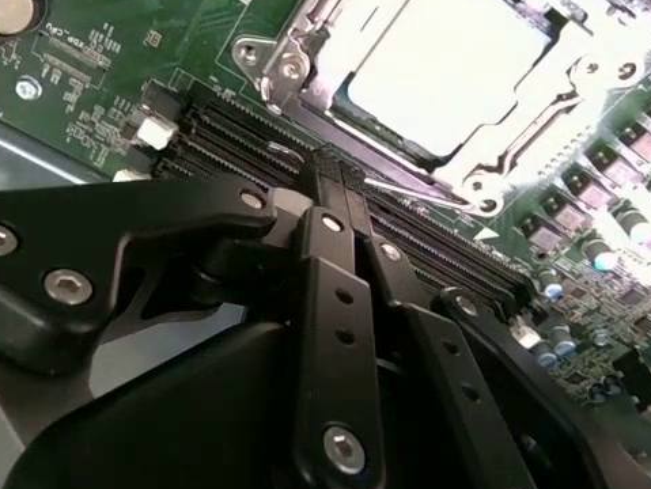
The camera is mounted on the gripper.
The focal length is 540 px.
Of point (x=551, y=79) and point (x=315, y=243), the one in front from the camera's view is point (x=315, y=243).
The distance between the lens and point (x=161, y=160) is 16 cm.
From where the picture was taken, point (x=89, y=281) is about 7 cm away.
